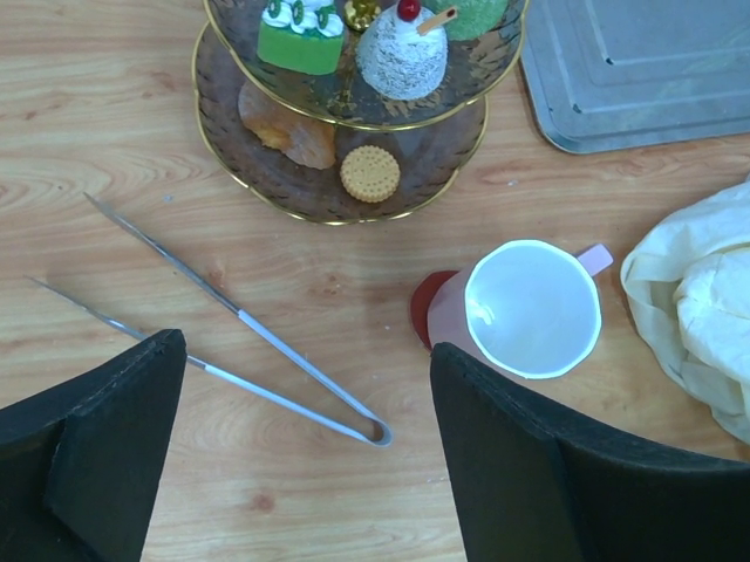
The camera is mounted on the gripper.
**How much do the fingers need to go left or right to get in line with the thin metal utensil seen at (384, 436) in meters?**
right by 0.057

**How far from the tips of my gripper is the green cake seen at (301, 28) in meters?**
0.209

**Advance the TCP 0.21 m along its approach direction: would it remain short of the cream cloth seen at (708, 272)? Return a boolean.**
false

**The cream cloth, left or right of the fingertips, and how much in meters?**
right by 0.278

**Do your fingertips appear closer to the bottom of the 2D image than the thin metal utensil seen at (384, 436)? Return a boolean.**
false

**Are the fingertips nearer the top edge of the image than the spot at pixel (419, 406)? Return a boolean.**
true

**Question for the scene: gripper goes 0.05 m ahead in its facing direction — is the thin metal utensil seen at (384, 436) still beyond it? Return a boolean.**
true

